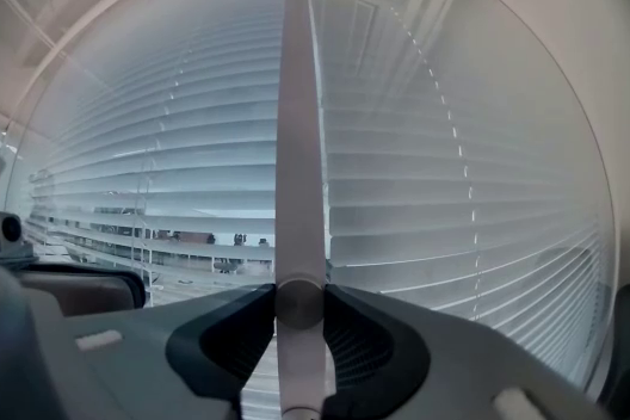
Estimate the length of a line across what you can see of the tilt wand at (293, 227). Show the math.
Actual size ≈ 2.9 cm
Edge pixels: (276, 227), (323, 227)
Size in the image = 323 - 276 = 47 px
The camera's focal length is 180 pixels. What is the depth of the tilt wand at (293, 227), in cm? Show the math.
Distance = focal length * actual size / size in the image = 180 * 2.9 / 47 = 11.1 cm
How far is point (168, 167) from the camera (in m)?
0.165
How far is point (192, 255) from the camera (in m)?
0.147
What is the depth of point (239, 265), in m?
0.144
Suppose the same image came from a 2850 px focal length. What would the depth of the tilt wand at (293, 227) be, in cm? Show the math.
Distance = focal length * actual size / size in the image = 2850 * 2.9 / 47 = 175.9 cm
